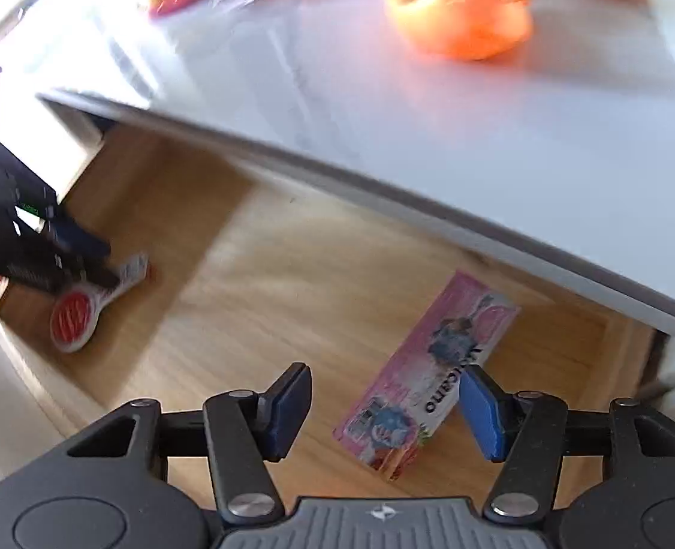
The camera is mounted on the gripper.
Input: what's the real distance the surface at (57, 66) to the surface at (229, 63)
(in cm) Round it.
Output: 19 cm
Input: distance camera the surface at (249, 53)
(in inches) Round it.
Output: 7 in
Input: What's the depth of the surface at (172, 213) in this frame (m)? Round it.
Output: 0.39 m
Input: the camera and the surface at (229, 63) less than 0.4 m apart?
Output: yes
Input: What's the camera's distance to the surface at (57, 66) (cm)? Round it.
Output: 27 cm
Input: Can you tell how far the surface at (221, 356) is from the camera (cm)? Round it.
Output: 32 cm
